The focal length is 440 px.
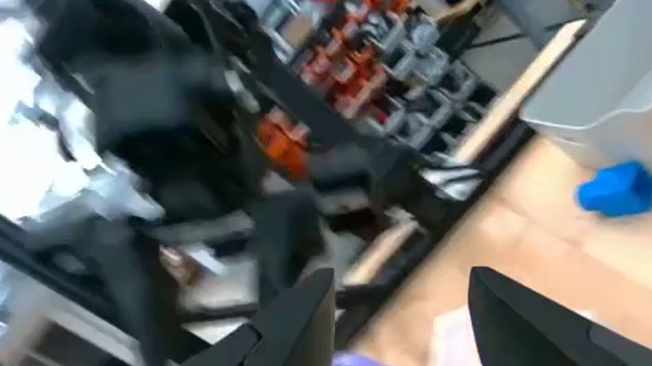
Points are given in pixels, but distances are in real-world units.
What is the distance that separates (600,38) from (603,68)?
0.103 feet

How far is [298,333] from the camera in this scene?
69 mm

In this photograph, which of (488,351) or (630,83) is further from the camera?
(630,83)

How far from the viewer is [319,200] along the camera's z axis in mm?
230

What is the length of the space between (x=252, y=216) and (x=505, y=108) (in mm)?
606

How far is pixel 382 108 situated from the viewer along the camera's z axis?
219.2cm

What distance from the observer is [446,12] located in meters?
2.20

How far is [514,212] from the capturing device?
1.654ft

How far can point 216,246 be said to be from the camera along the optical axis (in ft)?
0.84

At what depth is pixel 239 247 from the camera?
25.2 centimetres

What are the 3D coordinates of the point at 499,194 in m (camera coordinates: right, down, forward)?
(0.225, 0.015, 0.559)

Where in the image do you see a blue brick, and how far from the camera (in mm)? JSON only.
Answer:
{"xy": [617, 189], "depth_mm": 347}

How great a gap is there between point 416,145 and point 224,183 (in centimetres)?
203.1

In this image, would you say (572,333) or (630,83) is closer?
(572,333)

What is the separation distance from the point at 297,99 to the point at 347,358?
1.049 ft

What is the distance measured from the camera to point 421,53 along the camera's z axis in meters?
2.15

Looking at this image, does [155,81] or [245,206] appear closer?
[155,81]

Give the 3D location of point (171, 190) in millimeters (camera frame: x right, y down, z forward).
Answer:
(-79, 4, 234)
